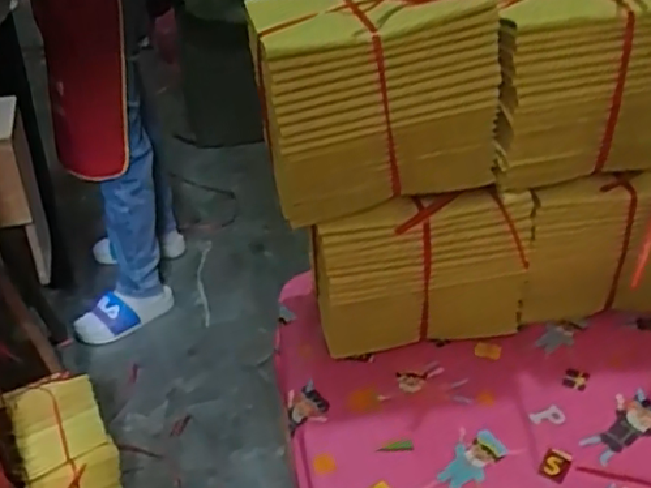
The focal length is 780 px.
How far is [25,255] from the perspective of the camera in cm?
168.3

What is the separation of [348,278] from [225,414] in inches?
41.89

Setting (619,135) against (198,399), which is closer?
(619,135)

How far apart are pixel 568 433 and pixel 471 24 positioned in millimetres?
303

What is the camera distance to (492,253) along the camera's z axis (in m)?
0.592

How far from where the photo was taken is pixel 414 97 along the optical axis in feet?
1.757

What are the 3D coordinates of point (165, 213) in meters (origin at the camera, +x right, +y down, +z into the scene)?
(-0.403, -0.077, 1.950)

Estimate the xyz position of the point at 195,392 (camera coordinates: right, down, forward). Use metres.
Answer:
(-0.269, 0.305, 1.604)

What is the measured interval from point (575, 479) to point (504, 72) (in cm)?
28.7

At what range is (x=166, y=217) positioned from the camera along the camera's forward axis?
197.1 centimetres

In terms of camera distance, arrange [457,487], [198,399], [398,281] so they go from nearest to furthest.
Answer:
[457,487], [398,281], [198,399]

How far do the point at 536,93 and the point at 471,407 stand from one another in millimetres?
241

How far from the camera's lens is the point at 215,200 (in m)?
2.174

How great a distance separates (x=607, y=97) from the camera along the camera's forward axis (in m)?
0.564

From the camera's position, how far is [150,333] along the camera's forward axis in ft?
5.838

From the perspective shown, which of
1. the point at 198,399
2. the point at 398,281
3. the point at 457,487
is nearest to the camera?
the point at 457,487

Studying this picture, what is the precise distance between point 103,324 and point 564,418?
1366 millimetres

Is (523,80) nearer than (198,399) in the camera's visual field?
Yes

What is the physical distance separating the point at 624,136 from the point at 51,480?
109.2 centimetres

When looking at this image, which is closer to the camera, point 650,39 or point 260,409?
point 650,39

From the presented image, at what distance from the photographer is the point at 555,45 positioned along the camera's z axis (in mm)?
537

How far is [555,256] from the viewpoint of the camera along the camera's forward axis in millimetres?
621

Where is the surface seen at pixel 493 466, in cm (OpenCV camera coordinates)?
(12.0, 15.9, 55.7)
